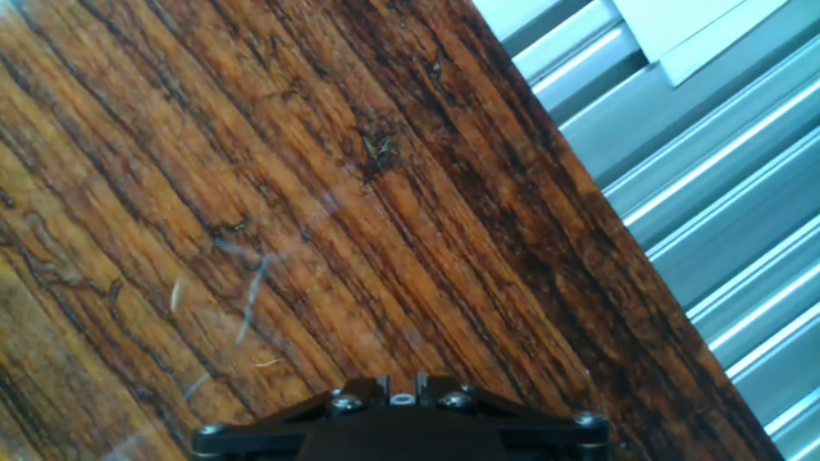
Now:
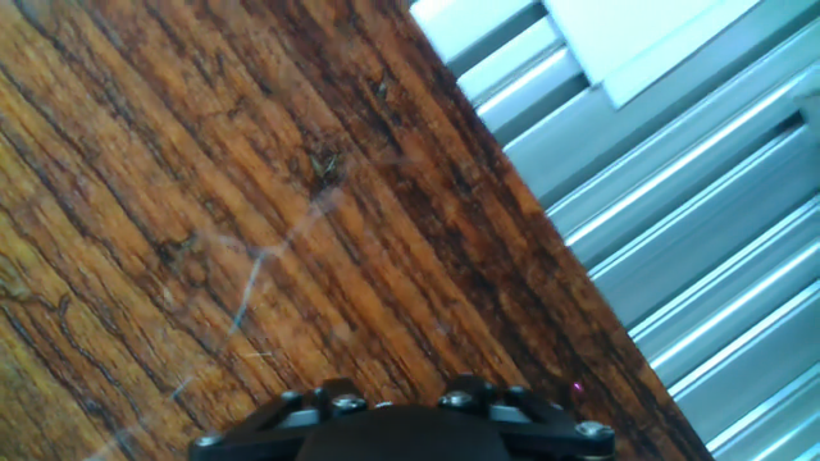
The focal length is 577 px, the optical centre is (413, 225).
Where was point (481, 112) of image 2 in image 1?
[536, 90]
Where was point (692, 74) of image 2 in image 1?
[748, 51]
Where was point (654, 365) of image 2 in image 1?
[712, 347]
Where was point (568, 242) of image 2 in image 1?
[625, 222]
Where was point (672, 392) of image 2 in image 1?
[730, 374]
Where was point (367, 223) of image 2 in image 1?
[421, 205]
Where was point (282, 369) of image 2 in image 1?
[336, 353]
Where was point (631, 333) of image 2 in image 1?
[689, 314]
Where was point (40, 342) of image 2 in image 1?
[91, 328]
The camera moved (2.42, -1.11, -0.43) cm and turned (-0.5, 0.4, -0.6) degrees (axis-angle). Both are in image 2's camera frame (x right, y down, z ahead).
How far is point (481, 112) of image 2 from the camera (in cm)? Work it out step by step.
In image 1: (536, 90)
Lens distortion: small
Corrected for the turn = (536, 90) rotated by (0.5, -0.4, 0.6) degrees = (533, 86)
Disparity in x = 533 − 481 = 52 px
Pixels from centre = 533 − 413 = 120 px
Depth = (focal length × move right − pixels from centre × move ahead) / disparity = (577 × 2.42 − 120 × (-0.43)) / 52 = (1396.34 − (-51.6)) / 52 = 1447.94 / 52 = 27.8 cm
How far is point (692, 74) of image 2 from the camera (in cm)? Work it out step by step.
In image 1: (748, 51)
Lens distortion: small
Corrected for the turn = (748, 51) rotated by (0.5, -0.4, 0.6) degrees = (745, 50)
Disparity in x = 745 − 692 = 53 px
Pixels from centre = 745 − 413 = 332 px
Depth = (focal length × move right − pixels from centre × move ahead) / disparity = (577 × 2.42 − 332 × (-0.43)) / 53 = (1396.34 − (-142.76)) / 53 = 1539.1 / 53 = 29.0 cm
